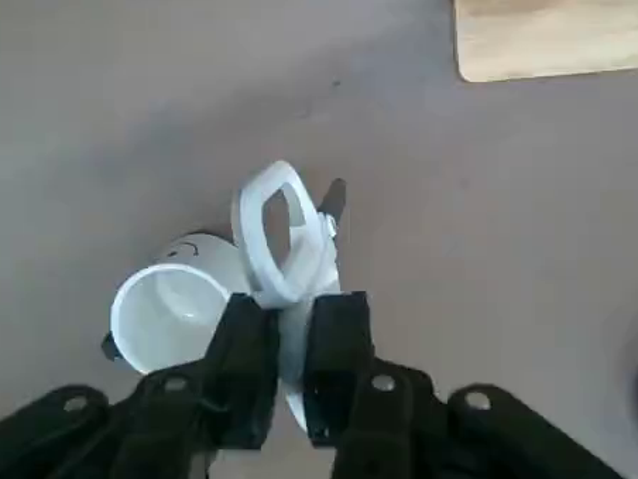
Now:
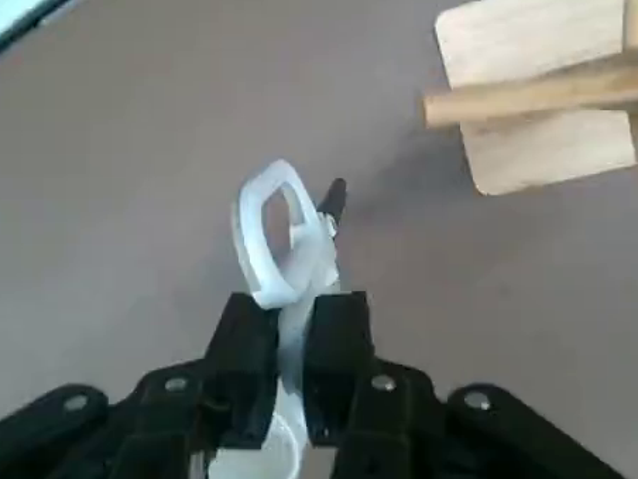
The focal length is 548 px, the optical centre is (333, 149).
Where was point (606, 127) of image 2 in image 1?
[600, 26]
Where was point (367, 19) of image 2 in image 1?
out of view
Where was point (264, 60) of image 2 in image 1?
out of view
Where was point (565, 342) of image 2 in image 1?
[520, 240]
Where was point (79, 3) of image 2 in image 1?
out of view
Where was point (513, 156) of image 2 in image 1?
[505, 43]
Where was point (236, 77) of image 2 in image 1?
out of view
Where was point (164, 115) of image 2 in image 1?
out of view
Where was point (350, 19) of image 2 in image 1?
out of view
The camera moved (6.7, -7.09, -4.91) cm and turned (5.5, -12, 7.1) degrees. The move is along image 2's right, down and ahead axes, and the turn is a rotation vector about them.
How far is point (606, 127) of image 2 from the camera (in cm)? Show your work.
Match in image 1: (600, 26)
Lens distortion: small
With the camera's turn undone = (600, 26) rotated by (-5.5, 12, -7.1) degrees = (735, 25)
Disparity in x = 735 - 606 = 129 px
Pixels from centre = 735 - 333 = 402 px
Depth = (focal length * move right - pixels from centre * move ahead) / disparity = (548 * 6.7 - 402 * (-4.91)) / 129 = (3671.6 - (-1973.82)) / 129 = 5645.42 / 129 = 43.8 cm
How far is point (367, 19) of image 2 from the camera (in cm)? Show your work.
Match in image 1: out of view, so can't triangulate
Depth by eye: about 47.8 cm
